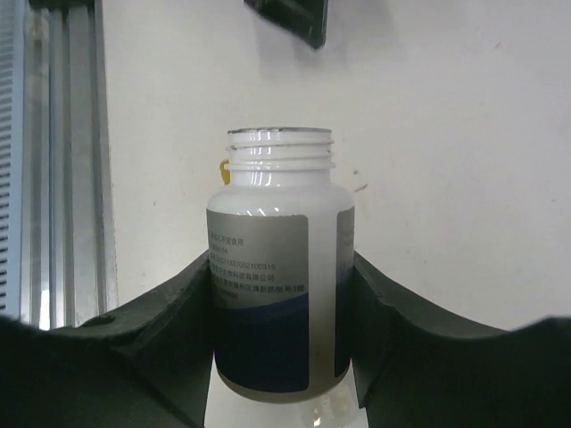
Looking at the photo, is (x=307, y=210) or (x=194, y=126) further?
(x=194, y=126)

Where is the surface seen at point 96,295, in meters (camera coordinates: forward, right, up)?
(0.307, -0.169, -0.071)

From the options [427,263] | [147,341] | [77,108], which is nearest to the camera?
[147,341]

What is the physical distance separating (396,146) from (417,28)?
0.140m

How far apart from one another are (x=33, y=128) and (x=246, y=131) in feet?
1.193

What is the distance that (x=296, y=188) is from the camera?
0.102 meters

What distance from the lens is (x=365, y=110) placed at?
1.118 feet

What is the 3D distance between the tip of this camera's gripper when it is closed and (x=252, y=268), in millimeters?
49

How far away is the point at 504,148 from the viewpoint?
0.323 m

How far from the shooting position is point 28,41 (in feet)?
1.270

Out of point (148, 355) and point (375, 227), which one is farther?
point (375, 227)

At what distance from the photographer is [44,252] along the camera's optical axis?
32.0 cm

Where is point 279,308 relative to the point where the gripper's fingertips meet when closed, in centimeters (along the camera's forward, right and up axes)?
(-4.7, -0.1, -1.0)

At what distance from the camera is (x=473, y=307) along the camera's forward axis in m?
0.287

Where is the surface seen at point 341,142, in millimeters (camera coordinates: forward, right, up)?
(333, 52, 71)

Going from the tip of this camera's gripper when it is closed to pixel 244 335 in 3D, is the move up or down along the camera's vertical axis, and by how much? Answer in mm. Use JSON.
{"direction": "down", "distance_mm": 19}

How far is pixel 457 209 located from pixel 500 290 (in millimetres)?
77

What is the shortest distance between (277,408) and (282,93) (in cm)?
28.8

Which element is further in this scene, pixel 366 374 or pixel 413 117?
pixel 413 117

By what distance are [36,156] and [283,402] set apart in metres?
0.369

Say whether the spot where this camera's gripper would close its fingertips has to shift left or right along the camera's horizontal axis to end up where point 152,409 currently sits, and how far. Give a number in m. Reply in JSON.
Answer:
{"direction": "left", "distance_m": 0.028}

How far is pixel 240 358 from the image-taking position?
10.8 cm

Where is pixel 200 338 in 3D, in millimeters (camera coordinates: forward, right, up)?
(108, -27, -38)

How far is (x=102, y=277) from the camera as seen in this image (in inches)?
12.24

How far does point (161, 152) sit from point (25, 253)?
15.6 centimetres

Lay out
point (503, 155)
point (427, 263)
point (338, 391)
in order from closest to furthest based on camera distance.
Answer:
1. point (338, 391)
2. point (427, 263)
3. point (503, 155)

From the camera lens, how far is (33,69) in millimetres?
377
